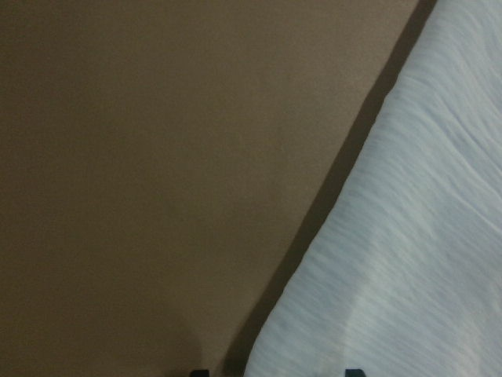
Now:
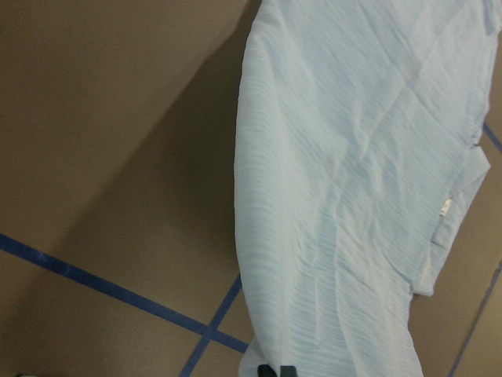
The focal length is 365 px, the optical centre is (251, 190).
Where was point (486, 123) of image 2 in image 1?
out of view
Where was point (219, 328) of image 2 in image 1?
out of view
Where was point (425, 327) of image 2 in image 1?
out of view
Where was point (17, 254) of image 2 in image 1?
out of view
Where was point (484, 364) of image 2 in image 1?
out of view
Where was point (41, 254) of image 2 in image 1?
out of view
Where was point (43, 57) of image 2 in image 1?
[116, 68]
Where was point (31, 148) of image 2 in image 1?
[94, 235]
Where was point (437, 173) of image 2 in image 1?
out of view
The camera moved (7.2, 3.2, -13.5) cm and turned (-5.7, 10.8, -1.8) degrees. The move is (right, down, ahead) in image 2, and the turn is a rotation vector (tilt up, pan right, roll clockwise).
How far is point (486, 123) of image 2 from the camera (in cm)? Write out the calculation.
Same point in image 1: out of view, so can't triangulate
Depth by eye ≈ 50.4 cm
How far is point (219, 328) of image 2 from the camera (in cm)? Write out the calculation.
Same point in image 1: out of view, so can't triangulate
Depth by eye ≈ 34.1 cm
